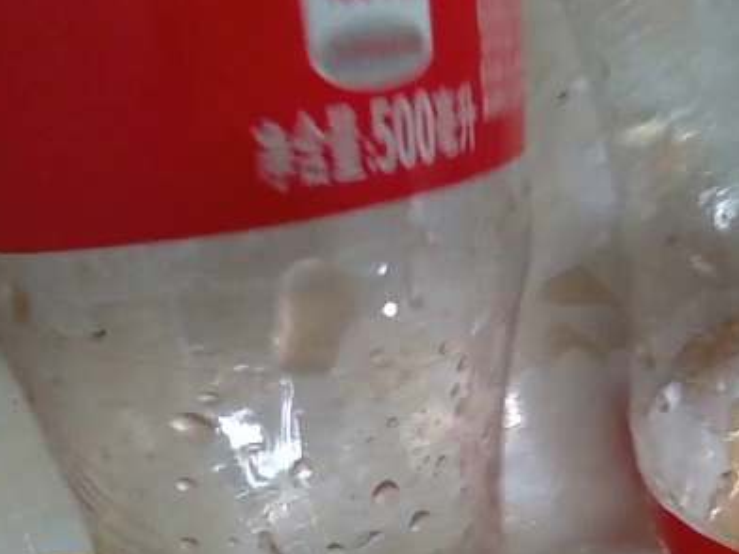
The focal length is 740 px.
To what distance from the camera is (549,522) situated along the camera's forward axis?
149 millimetres

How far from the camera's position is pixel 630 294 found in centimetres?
13.9

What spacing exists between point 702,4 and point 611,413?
0.242 feet

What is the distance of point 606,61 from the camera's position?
0.126m

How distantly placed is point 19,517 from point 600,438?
110 millimetres

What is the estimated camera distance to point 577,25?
12.3 centimetres

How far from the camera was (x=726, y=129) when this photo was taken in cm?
13.4

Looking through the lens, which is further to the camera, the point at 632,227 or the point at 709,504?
the point at 709,504

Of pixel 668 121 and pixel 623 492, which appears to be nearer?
pixel 668 121

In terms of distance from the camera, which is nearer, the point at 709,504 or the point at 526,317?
the point at 526,317

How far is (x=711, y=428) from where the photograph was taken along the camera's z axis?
152 mm

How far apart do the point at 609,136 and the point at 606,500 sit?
73 millimetres

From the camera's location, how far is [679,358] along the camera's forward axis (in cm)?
14.5

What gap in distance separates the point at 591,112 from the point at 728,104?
0.026m

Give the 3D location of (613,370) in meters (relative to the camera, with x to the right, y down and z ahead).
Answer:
(0.046, 0.018, 0.143)

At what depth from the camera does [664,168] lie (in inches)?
5.26

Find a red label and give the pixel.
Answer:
(189,97)

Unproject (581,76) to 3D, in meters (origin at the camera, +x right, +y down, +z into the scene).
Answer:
(0.035, -0.033, 0.126)
